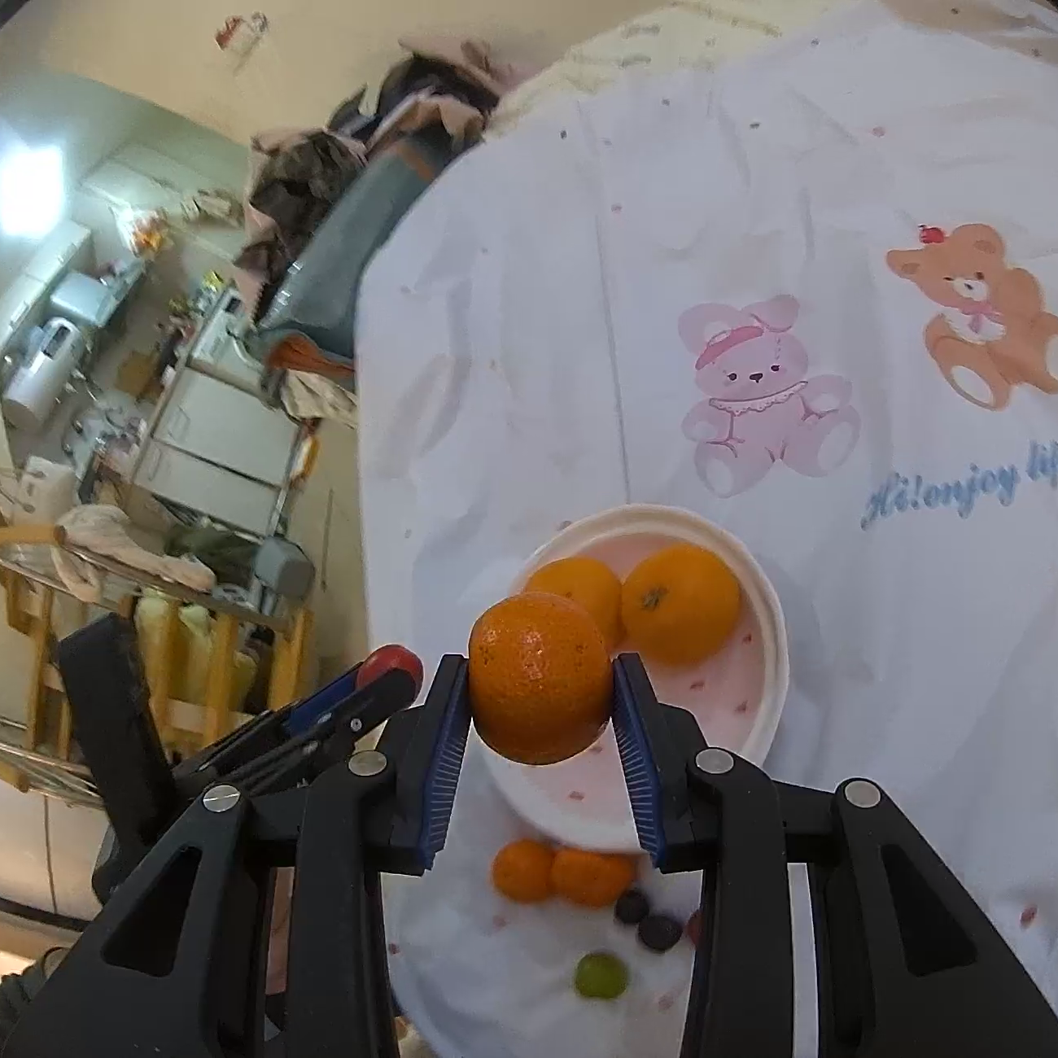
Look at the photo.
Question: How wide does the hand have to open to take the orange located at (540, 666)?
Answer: 3.3 cm

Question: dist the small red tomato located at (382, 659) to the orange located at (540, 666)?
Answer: 15.3 cm

